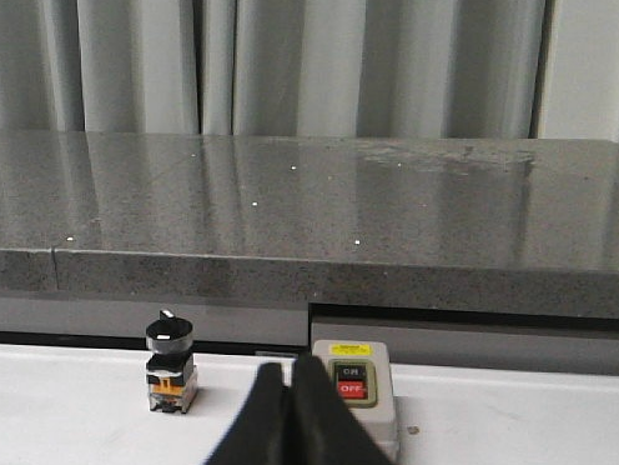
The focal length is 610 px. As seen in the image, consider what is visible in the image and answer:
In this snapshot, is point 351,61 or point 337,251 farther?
point 351,61

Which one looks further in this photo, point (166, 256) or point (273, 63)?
point (273, 63)

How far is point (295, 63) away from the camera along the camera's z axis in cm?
109.6

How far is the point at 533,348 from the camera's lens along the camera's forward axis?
54.0cm

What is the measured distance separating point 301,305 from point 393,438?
0.596ft

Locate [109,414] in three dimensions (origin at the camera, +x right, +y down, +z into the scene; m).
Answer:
(-0.152, 0.138, 0.463)

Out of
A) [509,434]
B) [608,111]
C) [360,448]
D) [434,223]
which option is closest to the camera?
[360,448]

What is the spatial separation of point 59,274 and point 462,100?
77.8 cm

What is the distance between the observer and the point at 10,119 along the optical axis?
114.6cm

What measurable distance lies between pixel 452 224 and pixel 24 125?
2.950ft

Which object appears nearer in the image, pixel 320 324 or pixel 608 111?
pixel 320 324

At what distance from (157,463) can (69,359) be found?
0.17 metres

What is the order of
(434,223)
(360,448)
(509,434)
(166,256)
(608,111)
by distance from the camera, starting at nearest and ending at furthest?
(360,448) → (509,434) → (166,256) → (434,223) → (608,111)

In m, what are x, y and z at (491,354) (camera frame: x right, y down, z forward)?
(0.158, 0.106, 0.546)

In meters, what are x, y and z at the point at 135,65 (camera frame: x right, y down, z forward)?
(-0.312, -0.299, 1.097)

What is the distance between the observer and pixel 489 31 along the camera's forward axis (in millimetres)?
1052

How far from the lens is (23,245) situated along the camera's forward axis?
53.8 centimetres

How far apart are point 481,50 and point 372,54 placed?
0.18 metres

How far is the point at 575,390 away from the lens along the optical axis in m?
0.51

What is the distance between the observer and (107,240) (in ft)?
1.82

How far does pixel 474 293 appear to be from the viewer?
0.51 m

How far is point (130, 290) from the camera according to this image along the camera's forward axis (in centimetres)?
53.2

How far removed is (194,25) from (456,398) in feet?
2.66
